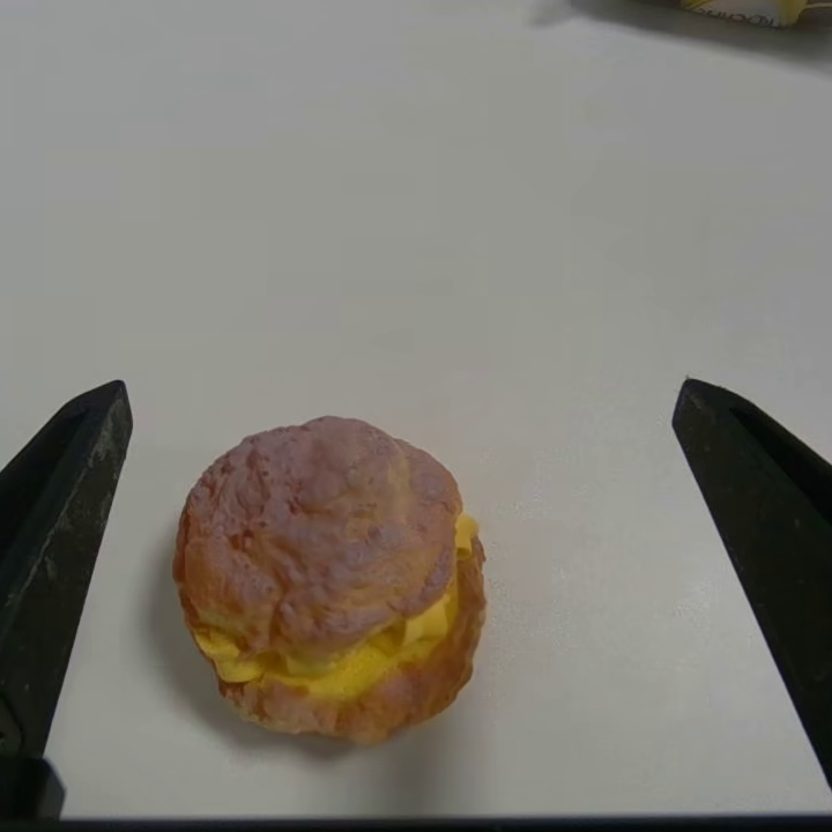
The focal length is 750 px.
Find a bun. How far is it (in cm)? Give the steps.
Pixel: (327, 576)
Opposite edges: (309, 731), (350, 419)
Size in pixels = sqrt((350 - 309)**2 + (731 - 419)**2) = 315 px
Actual size ~ 7.0 cm
Distance = focal length * actual size / size in pixels = 750 * 7.0 / 315 = 16.7 cm
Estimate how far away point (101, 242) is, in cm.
26.5
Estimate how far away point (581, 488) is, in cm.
21.6
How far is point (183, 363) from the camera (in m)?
0.24
